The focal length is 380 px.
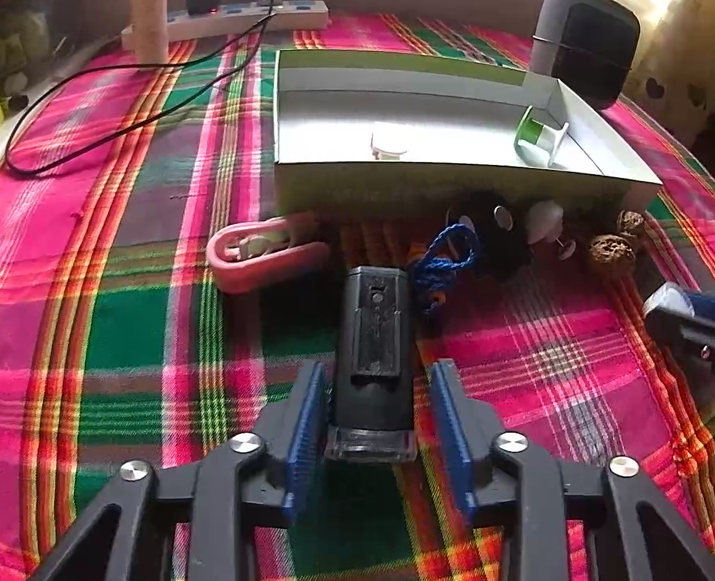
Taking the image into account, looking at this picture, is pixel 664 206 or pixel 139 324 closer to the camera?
pixel 139 324

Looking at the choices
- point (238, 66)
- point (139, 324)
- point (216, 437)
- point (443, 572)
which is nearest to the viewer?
point (443, 572)

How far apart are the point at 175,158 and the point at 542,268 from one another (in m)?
0.213

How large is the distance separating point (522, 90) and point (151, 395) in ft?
1.102

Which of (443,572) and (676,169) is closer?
(443,572)

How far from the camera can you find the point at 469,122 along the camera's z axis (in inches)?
9.82

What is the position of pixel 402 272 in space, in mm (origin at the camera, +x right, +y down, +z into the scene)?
(16, -6, 133)

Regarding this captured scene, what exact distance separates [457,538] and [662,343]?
0.444ft

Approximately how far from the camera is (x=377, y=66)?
0.243 m

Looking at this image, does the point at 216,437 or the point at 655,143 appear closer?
the point at 216,437

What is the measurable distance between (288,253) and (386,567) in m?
0.115

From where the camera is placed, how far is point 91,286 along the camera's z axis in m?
0.141

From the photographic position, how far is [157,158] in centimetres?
19.6

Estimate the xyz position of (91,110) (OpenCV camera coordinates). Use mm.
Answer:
(-223, -144, 230)

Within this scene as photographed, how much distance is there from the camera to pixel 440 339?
145 mm

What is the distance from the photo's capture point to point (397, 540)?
0.100 m

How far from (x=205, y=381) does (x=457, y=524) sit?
9.8 centimetres

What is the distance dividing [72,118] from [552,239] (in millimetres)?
357

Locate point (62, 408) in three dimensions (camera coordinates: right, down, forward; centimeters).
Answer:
(-11.4, 4.6, 10.8)

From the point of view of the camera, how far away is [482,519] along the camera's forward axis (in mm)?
63

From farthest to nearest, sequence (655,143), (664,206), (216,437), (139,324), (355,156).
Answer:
(655,143) > (664,206) > (355,156) > (139,324) > (216,437)

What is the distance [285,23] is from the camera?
0.352 meters

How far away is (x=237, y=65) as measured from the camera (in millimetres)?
286
